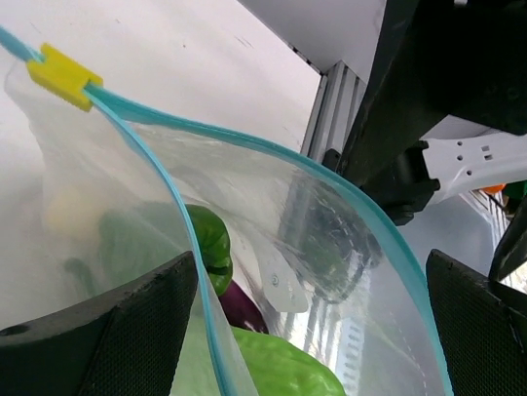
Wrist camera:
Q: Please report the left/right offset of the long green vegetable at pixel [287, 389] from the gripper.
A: 1.6cm left
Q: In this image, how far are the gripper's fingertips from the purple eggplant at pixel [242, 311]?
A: Approx. 19.4cm
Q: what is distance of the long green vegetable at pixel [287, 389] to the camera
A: Approx. 24.6cm
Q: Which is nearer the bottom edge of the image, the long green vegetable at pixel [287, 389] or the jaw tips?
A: The long green vegetable at pixel [287, 389]
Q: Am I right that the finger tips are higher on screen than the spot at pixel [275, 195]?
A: No
